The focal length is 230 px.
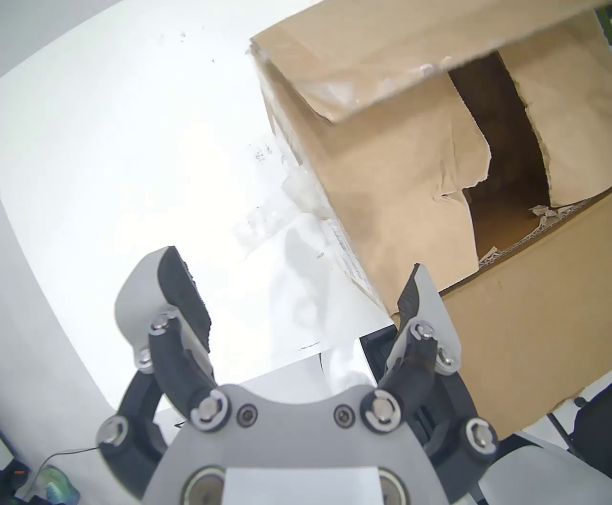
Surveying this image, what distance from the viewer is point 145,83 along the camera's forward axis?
298mm

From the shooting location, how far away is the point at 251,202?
0.329 m

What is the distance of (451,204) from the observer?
0.557ft

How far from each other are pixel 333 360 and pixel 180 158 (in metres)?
0.645

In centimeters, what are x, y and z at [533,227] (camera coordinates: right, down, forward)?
(20.7, -2.4, 18.8)

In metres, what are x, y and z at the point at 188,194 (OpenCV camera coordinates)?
(-0.157, -0.087, 0.324)

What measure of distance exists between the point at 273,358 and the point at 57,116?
487 millimetres

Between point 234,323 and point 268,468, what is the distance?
326mm

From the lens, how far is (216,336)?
358mm

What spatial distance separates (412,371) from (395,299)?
122mm

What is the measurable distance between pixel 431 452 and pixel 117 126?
1.482 feet

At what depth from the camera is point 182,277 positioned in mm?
107

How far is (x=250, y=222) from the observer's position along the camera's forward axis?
1.093ft

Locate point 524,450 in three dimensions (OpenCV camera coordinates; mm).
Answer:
(432, 373, 377)

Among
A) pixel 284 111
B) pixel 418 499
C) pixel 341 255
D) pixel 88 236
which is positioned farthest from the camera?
pixel 88 236

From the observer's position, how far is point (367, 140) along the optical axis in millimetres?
162

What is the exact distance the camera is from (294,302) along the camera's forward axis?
355mm

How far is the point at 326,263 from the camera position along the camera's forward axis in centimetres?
34.8

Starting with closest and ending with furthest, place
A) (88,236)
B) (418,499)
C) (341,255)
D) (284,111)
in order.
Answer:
(418,499)
(284,111)
(341,255)
(88,236)

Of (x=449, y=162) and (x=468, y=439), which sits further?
(x=449, y=162)

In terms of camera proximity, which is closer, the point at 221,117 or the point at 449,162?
the point at 449,162

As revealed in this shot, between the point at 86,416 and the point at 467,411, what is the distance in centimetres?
165.5

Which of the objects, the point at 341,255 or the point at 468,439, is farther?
the point at 341,255
